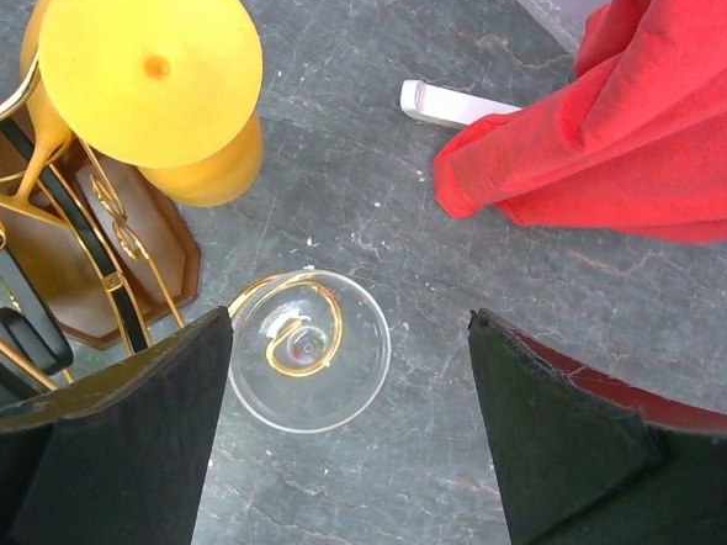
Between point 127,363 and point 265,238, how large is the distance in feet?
1.157

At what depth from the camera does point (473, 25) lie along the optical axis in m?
0.485

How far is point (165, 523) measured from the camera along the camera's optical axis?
3.80 inches

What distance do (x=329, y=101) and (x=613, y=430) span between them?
434 millimetres

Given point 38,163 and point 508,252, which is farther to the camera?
point 508,252

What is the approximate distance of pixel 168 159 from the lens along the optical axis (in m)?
0.175

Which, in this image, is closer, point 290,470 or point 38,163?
point 38,163

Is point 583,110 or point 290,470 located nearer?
point 583,110

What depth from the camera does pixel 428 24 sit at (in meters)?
0.475

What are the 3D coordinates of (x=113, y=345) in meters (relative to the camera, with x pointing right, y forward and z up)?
(-0.219, 0.416, -0.064)

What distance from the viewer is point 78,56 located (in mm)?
165

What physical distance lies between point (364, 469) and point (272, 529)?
0.103 metres

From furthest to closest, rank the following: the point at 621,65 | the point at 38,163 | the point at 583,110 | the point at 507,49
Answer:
the point at 507,49 → the point at 38,163 → the point at 583,110 → the point at 621,65

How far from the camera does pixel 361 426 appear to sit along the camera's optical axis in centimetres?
47.3

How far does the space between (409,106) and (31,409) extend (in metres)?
0.425

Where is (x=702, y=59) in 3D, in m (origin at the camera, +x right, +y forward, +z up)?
(0.127, 0.181, 0.080)

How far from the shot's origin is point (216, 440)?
1.454ft

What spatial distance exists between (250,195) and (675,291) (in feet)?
1.584

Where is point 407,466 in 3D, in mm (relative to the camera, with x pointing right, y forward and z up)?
(44, 486, -196)

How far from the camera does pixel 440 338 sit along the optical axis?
19.25 inches

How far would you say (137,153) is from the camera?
0.561 ft

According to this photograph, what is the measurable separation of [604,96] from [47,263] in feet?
1.381

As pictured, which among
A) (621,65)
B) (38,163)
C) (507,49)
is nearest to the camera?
(621,65)
